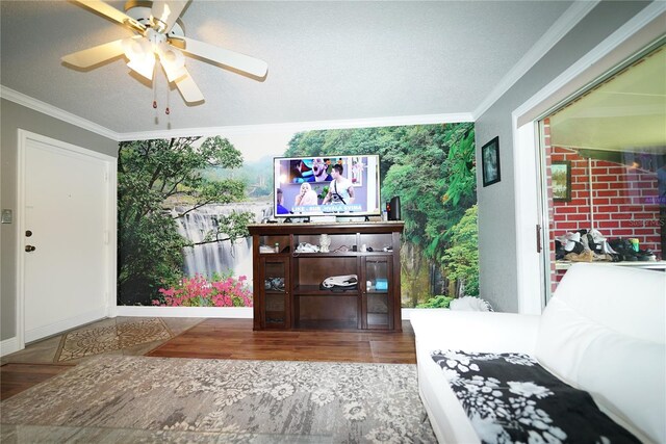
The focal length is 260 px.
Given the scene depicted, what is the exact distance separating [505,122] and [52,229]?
4590mm

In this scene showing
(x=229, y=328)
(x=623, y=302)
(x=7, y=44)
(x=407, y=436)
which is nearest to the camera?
(x=623, y=302)

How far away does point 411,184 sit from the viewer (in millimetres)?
3033

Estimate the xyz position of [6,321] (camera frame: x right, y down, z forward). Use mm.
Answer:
(-2887, 884, 2312)

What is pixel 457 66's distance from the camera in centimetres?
210

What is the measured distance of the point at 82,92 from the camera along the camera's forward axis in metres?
2.41

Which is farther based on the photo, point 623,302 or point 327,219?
point 327,219

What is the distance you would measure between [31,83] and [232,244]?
224cm

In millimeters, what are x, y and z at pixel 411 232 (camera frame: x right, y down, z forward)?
(919, 122, 3057)

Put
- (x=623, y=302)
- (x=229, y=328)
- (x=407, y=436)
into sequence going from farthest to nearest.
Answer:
(x=229, y=328)
(x=407, y=436)
(x=623, y=302)

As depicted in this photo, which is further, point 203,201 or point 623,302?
point 203,201

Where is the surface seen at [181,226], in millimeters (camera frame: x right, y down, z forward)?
(-1935, 53, 3340)

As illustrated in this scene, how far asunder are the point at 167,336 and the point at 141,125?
2.47 meters

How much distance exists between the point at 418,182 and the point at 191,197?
2.82 metres

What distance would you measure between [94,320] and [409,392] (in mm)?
3637

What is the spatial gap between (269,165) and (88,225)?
2.22 meters

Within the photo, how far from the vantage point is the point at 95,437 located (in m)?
1.29

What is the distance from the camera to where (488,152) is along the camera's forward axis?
2598 mm

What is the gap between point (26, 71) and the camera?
207cm

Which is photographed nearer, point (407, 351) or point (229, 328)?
point (407, 351)

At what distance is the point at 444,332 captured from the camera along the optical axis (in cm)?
135

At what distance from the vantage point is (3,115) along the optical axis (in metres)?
2.35

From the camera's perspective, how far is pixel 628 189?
5.80 ft
